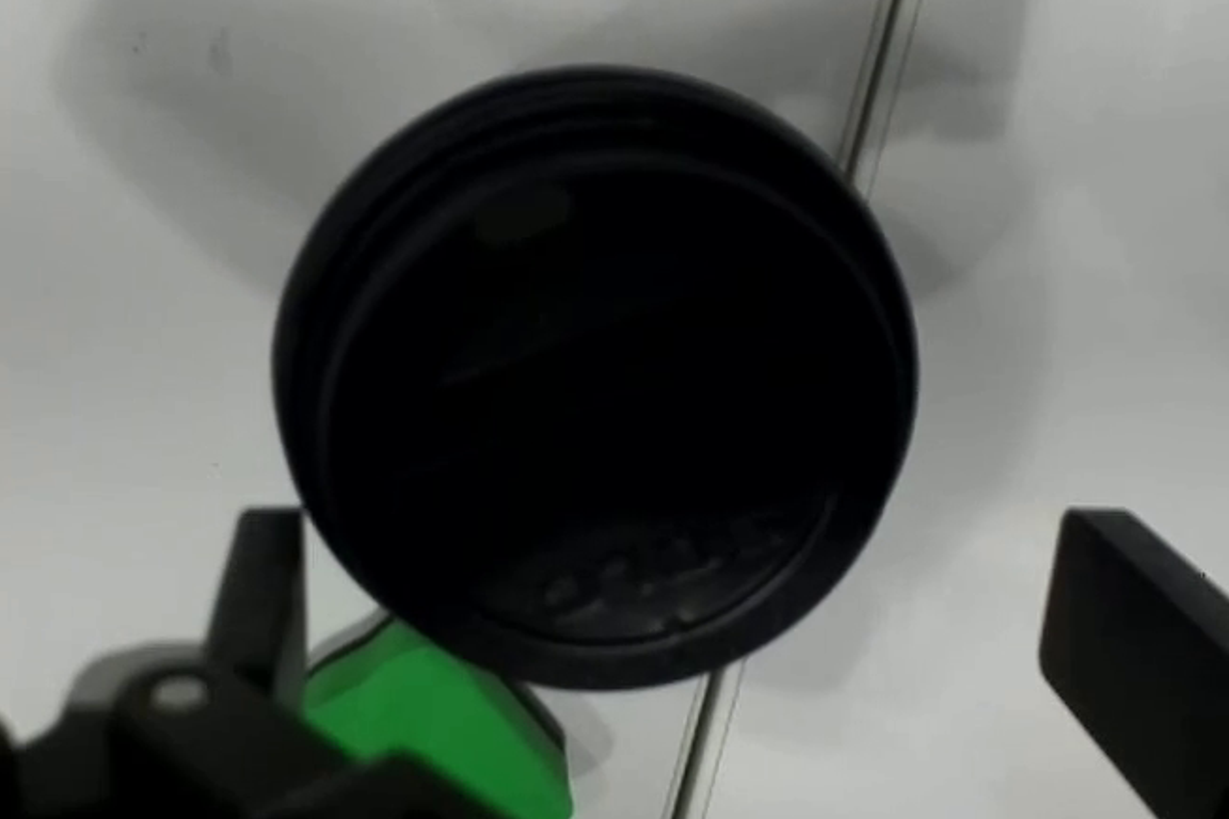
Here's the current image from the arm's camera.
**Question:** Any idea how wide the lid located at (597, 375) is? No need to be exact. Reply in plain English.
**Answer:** The physical width of the lid located at (597, 375) comes out to 3 in.

